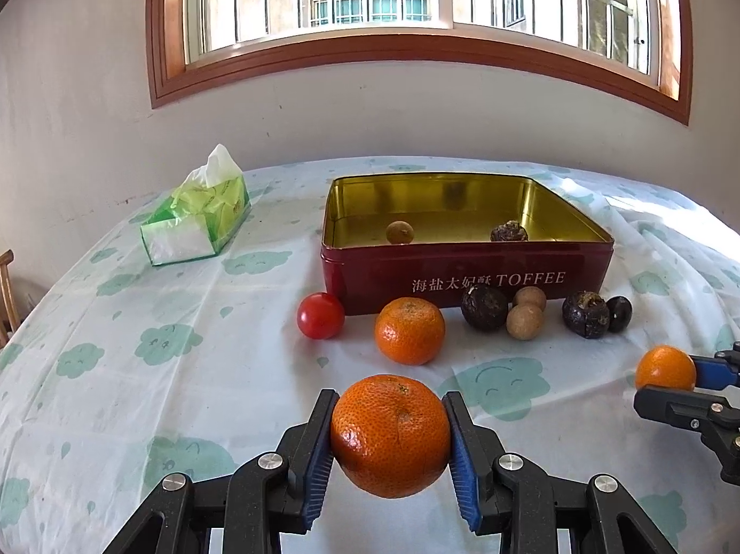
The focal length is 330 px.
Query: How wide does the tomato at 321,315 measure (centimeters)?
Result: About 3.1 cm
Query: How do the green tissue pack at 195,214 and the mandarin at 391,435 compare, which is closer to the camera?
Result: The mandarin
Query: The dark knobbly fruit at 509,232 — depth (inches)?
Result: About 11.3 in
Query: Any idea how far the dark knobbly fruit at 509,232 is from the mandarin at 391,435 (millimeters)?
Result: About 252 mm
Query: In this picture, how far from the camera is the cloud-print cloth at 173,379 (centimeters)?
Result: About 18.2 cm
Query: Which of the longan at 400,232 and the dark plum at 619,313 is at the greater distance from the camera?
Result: The longan
